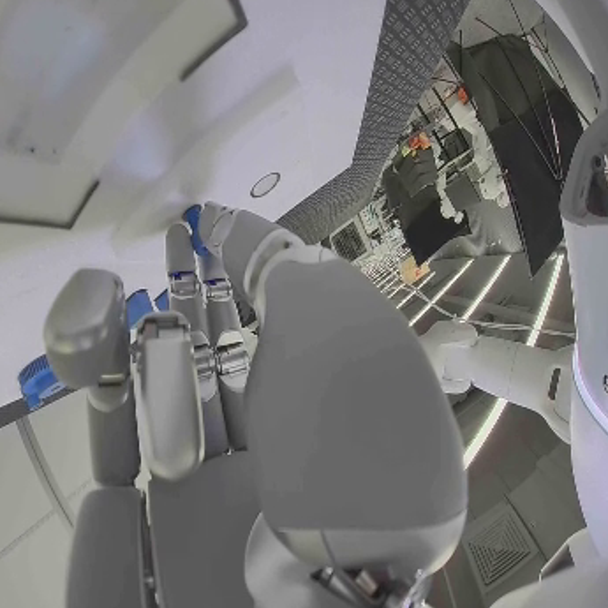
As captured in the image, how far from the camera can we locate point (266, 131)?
10.5 centimetres

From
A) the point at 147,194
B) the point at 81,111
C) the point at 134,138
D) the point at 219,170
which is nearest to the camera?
the point at 81,111

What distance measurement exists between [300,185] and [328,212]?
0.617 ft

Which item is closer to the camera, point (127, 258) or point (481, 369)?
point (127, 258)

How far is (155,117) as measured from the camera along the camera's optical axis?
5.7 centimetres

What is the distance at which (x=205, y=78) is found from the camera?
5.8 cm

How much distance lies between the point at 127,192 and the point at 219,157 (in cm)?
4.3

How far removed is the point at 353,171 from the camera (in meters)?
0.270

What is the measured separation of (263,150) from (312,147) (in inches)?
1.88

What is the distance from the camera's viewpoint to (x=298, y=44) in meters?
0.070

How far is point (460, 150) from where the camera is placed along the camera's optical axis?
63.31 inches

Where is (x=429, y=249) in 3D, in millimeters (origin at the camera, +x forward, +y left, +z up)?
(2599, -1480, 508)

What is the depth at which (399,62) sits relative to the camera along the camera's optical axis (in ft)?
0.382

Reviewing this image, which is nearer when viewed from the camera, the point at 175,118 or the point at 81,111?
the point at 81,111

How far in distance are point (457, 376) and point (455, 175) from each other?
200.9 cm

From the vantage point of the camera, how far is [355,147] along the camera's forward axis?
0.666ft

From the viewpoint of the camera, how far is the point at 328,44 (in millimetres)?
78

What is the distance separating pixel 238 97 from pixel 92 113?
0.057 metres

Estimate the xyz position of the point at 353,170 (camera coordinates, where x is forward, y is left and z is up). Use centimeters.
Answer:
(26.3, -6.0, 12.5)

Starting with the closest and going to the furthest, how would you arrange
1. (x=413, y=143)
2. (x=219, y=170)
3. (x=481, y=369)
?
(x=219, y=170) < (x=481, y=369) < (x=413, y=143)

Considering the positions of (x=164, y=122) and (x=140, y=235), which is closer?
(x=164, y=122)

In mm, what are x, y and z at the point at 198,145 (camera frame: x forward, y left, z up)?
(82, 41, 52)

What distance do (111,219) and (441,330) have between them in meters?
0.506
